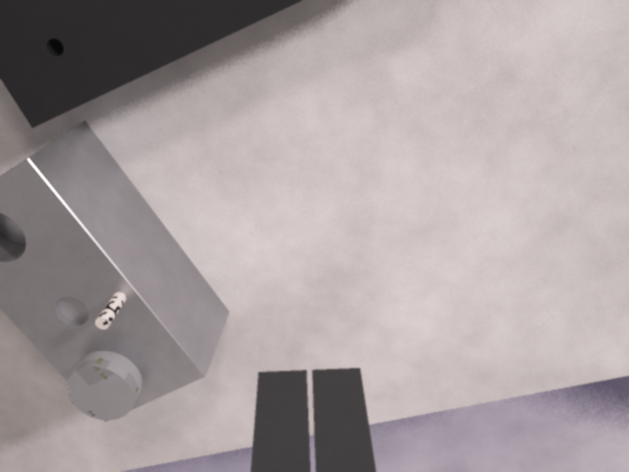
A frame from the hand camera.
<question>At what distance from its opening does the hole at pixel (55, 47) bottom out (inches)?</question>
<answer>roughly 0.3 inches</answer>
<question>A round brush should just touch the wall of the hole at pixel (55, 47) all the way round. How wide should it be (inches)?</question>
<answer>roughly 0.3 inches</answer>
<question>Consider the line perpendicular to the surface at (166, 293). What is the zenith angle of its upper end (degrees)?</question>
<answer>roughly 90 deg</answer>
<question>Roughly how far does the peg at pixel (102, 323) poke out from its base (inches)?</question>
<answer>roughly 0.9 inches</answer>
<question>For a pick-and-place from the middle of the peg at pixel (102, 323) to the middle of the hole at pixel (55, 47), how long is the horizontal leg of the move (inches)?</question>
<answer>roughly 4.6 inches</answer>
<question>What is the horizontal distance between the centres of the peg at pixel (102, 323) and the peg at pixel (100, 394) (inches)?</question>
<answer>roughly 2.1 inches</answer>
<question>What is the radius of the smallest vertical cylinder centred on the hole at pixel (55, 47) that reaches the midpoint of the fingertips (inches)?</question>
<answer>roughly 5.3 inches</answer>
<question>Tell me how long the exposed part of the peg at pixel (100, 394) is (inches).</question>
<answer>roughly 0.5 inches</answer>
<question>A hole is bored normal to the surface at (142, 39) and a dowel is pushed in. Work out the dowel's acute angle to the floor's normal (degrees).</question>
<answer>roughly 0 deg</answer>
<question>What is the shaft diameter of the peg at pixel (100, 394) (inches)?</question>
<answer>roughly 1.4 inches</answer>
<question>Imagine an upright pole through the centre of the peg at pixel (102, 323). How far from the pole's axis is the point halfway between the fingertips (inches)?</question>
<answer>roughly 5.0 inches</answer>
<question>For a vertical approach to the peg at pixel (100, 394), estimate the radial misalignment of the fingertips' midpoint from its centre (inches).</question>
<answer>roughly 6.7 inches</answer>
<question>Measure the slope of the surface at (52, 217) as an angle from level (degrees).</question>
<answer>roughly 0 deg</answer>
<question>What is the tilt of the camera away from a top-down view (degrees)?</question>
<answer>roughly 27 deg</answer>
